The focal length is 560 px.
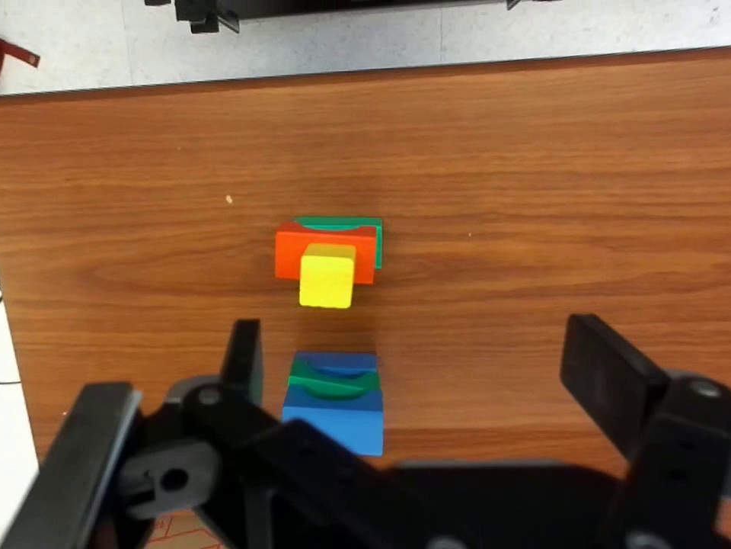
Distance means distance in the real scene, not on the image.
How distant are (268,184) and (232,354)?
264mm

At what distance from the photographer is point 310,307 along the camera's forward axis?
40.4cm

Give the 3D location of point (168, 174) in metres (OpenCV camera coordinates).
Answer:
(-0.138, -0.070, 0.381)

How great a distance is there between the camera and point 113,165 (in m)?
0.380

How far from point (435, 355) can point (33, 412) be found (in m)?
0.330

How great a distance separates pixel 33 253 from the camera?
40.1cm

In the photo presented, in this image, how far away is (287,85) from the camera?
363mm

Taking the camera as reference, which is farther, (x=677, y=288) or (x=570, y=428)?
(x=570, y=428)

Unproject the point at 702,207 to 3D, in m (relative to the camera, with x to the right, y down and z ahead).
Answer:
(0.214, -0.043, 0.375)

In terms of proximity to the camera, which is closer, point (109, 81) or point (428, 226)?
point (428, 226)

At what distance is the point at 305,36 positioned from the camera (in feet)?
3.403

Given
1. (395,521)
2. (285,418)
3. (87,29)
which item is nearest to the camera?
(395,521)

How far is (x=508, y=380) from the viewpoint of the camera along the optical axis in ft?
1.353

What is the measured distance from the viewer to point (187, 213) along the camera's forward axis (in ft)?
1.272

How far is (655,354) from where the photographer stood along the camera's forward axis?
403 mm

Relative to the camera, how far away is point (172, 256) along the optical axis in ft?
1.303

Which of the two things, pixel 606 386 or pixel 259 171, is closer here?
pixel 606 386

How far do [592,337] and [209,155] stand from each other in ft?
0.974

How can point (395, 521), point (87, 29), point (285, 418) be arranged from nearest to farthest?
point (395, 521) < point (285, 418) < point (87, 29)

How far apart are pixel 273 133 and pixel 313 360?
0.520 feet

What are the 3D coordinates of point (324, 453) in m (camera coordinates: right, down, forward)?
(-0.007, 0.029, 0.089)

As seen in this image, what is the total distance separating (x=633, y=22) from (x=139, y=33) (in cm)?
89.9

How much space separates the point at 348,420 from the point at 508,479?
0.239 m
